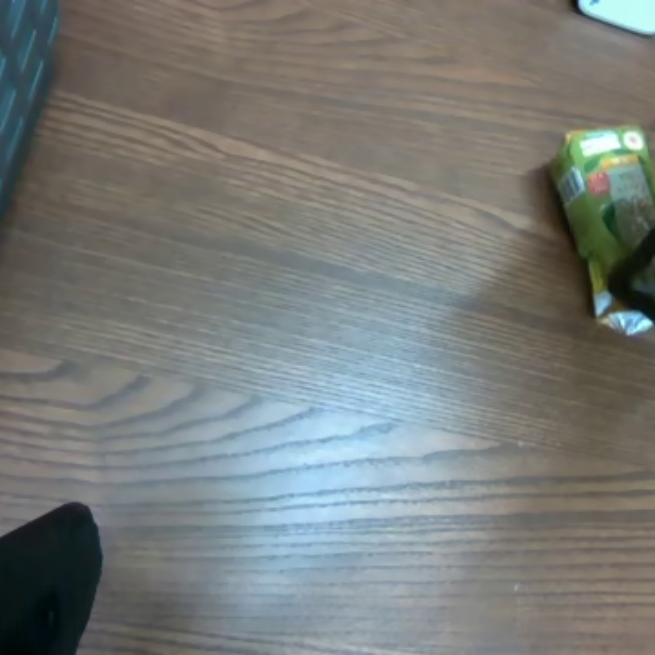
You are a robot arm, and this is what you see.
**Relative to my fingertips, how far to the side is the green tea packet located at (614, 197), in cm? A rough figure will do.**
14 centimeters to the right.

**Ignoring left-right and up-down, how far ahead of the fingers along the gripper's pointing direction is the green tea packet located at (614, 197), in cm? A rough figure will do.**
About 31 centimeters, forward only.

